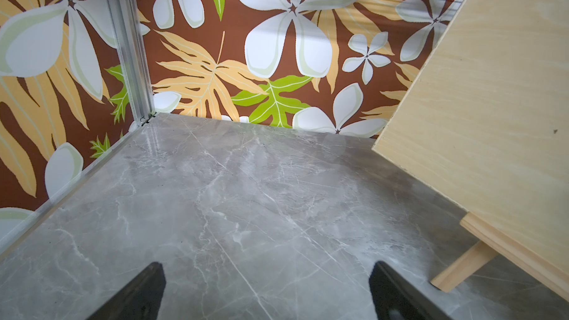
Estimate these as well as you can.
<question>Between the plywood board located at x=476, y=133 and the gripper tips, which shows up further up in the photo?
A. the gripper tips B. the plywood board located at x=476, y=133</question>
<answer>B</answer>
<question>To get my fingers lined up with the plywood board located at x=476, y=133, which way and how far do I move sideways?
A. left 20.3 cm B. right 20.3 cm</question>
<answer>B</answer>
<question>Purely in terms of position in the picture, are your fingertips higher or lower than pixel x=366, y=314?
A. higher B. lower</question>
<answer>A</answer>
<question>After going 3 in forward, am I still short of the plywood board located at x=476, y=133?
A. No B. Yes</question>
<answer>B</answer>
